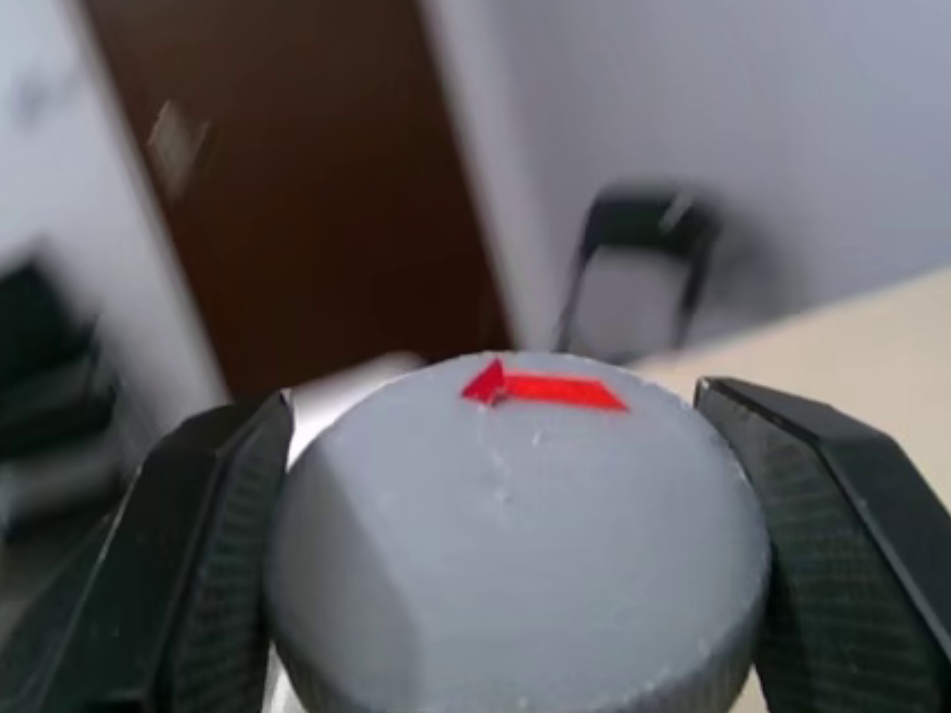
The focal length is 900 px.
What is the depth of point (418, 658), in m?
0.074
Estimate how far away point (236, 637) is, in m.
0.074
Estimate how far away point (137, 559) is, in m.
0.067
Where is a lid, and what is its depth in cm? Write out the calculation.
Position in the image: (516, 563)
Endpoints: (265, 579), (765, 579)
Apparent size = 765 - 265 = 500 px
Actual size ≈ 4.5 cm
Distance from the camera = focal length × actual size / apparent size = 900 × 4.5 / 500 = 8.1 cm
